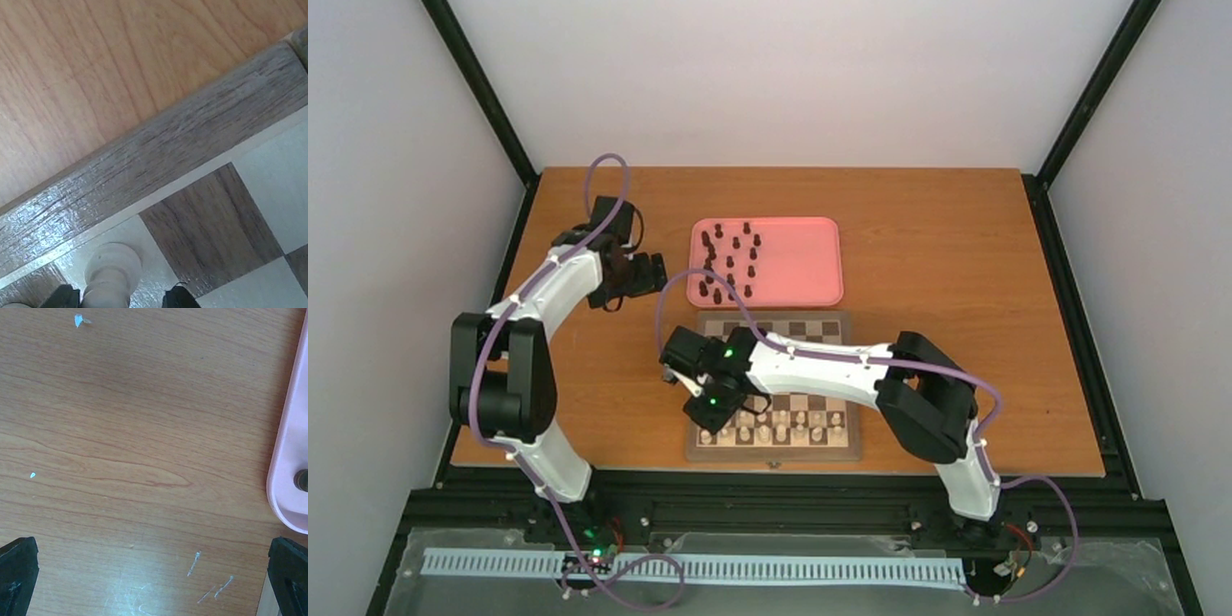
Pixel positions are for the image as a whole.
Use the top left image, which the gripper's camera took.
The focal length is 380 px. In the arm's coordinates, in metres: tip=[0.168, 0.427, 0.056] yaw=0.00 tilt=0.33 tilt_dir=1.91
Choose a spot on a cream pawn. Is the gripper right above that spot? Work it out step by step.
Cream pawn: at (105, 288)
Where the gripper would land: (124, 307)
Offset right in the image ≈ -0.004 m
Offset up in the image ≈ 0.005 m
Image right, in the arm's axes = (cos(yaw), sin(yaw)) = (cos(0.00), sin(0.00)) = (1.000, 0.000)
Image up, in the arm's axes = (-sin(yaw), cos(yaw)) = (0.000, 1.000)
Move = offset right · image right + offset up · image up = -0.004 · (1.000, 0.000) + 0.005 · (0.000, 1.000) = (-0.004, 0.005) m
Goal = tip + move = (0.168, 0.427) + (-0.004, 0.005) = (0.164, 0.432) m
Length of the move = √((-0.004)² + 0.005²) = 0.006 m
Lined up (within 0.02 m)? 0.006 < 0.02, so yes
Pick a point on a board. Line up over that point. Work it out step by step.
Board: at (128, 170)
Where the gripper would land: (124, 307)
Offset right in the image ≈ 0.000 m
Offset up in the image ≈ 0.033 m
Image right, in the arm's axes = (cos(yaw), sin(yaw)) = (cos(0.00), sin(0.00)) = (1.000, 0.000)
Image up, in the arm's axes = (-sin(yaw), cos(yaw)) = (0.000, 1.000)
Move = offset right · image right + offset up · image up = 0.000 · (1.000, 0.000) + 0.033 · (0.000, 1.000) = (0.000, 0.033) m
Goal = tip + move = (0.168, 0.427) + (0.000, 0.033) = (0.168, 0.460) m
Length of the move = √(0.000² + 0.033²) = 0.033 m
Lined up before the move (within 0.02 m)? 0.033 ≥ 0.02, so no
